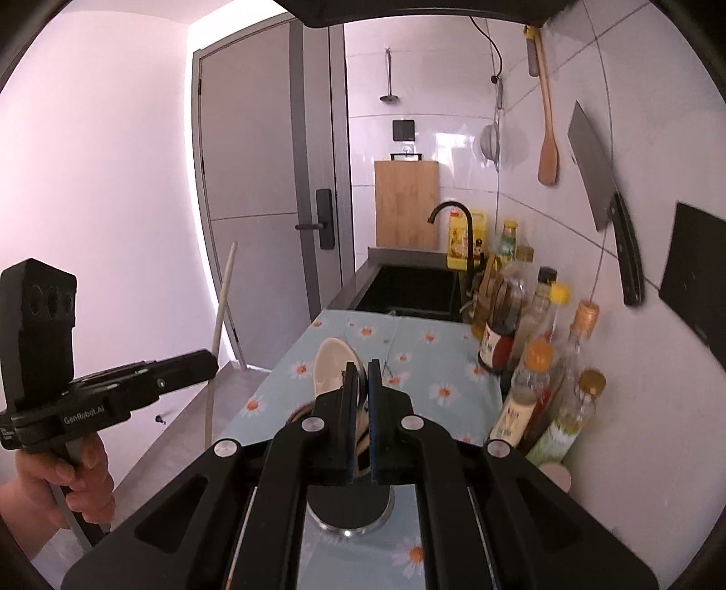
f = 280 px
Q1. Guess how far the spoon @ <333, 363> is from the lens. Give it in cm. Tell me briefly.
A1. It's roughly 13.9 centimetres from the lens.

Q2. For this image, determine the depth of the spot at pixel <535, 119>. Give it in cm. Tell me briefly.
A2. Somewhere near 43.6 centimetres.

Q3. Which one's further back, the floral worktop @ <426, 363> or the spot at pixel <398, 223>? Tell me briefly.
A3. The spot at pixel <398, 223> is further away.

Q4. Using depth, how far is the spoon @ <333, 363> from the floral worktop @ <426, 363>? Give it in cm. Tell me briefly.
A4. About 46.6 centimetres.

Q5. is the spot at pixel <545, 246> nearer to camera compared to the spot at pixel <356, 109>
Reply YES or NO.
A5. YES

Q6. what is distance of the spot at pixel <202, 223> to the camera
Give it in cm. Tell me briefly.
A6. Estimated at 140.9 centimetres.

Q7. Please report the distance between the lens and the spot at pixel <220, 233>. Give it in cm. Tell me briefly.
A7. It's 141.7 centimetres away.

